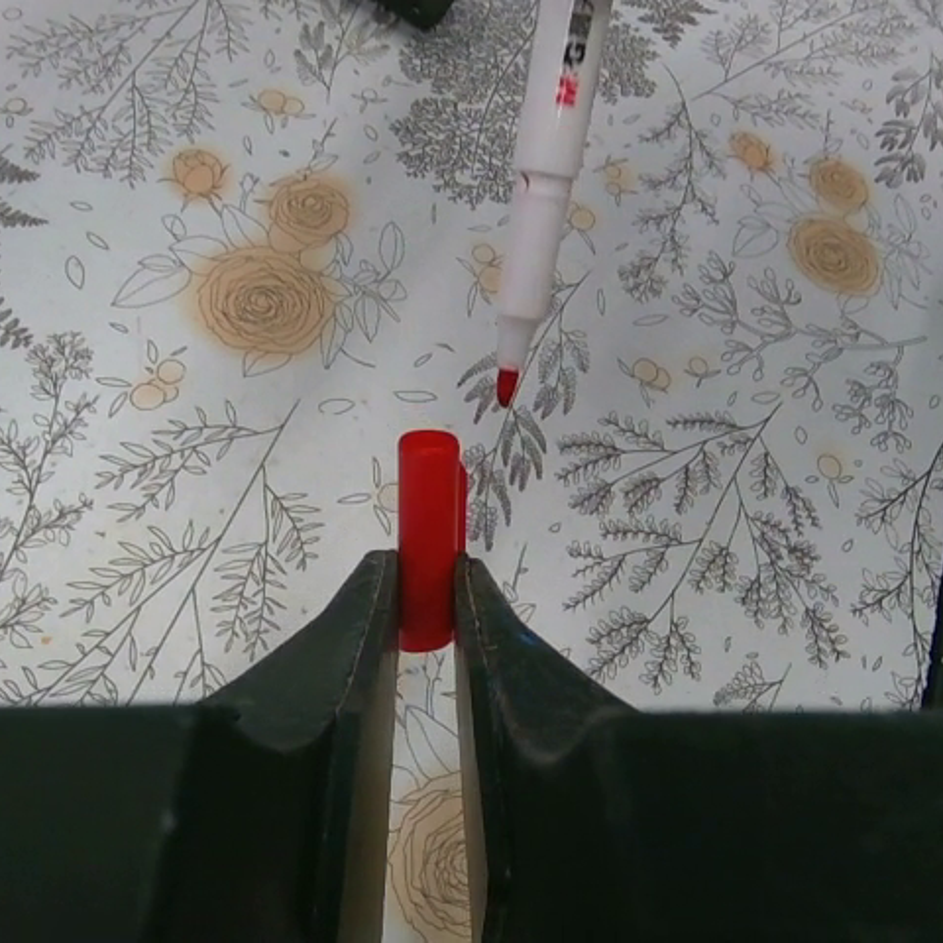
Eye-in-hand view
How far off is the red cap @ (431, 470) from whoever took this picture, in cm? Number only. 13.3
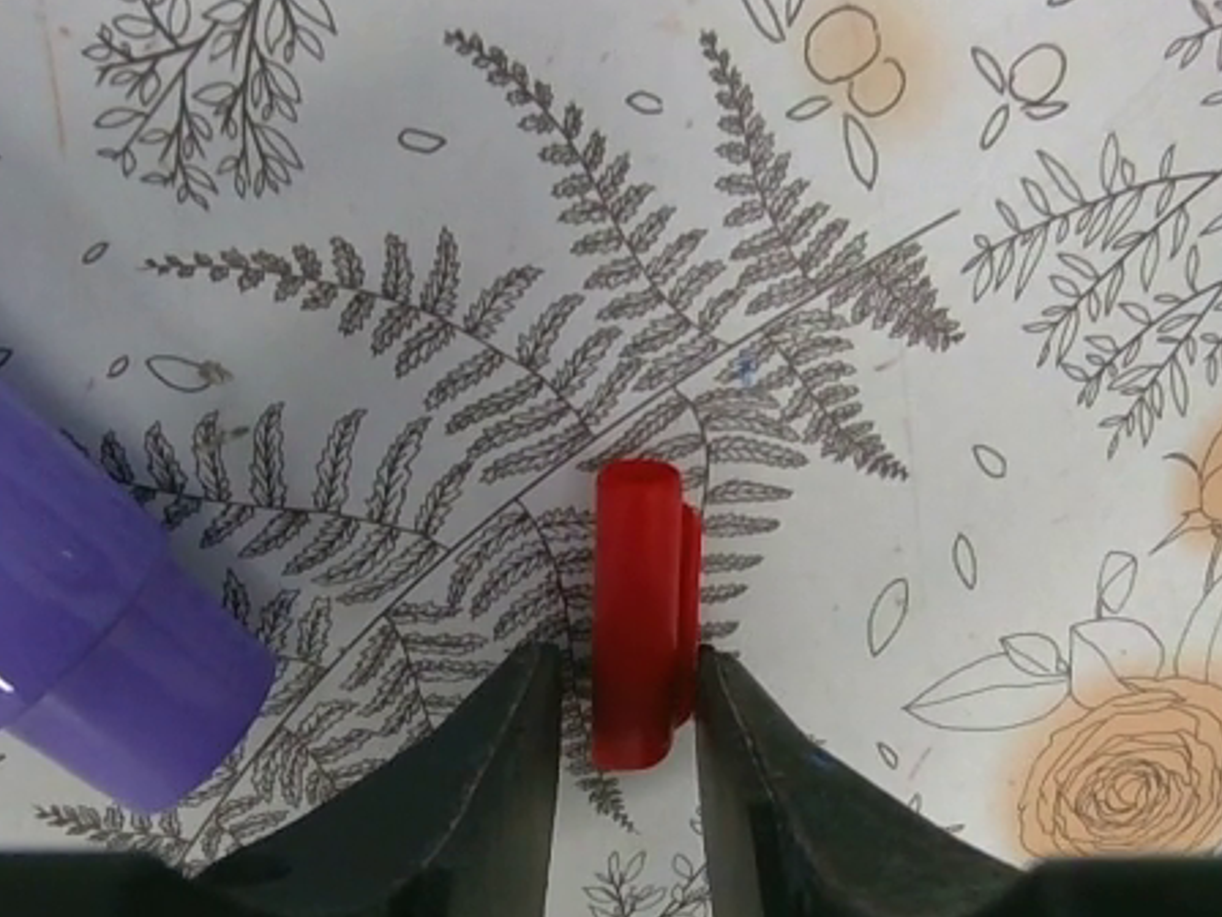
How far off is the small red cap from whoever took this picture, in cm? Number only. 13.4
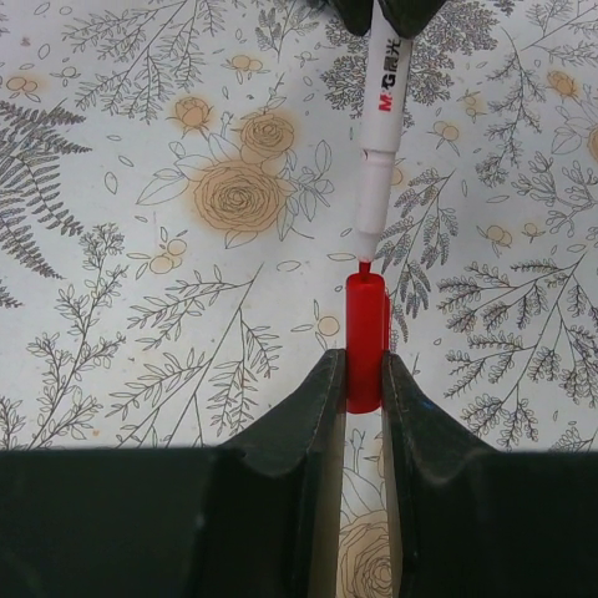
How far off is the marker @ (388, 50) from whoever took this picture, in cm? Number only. 10.7
